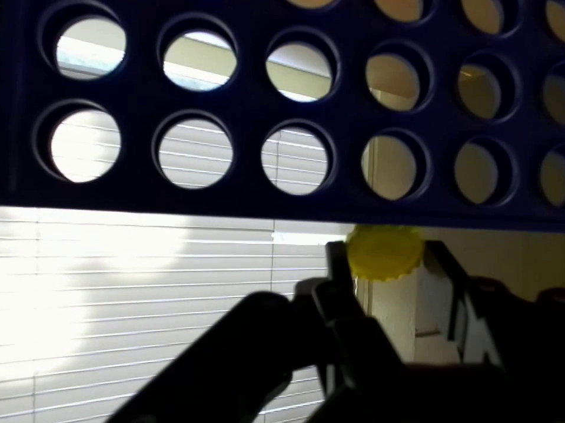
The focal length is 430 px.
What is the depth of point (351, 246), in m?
0.161
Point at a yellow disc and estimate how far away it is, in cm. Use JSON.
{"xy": [385, 259], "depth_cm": 16.2}
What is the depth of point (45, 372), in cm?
53.7
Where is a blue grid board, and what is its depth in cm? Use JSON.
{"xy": [342, 111], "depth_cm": 15.5}
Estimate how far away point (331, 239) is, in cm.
76.6
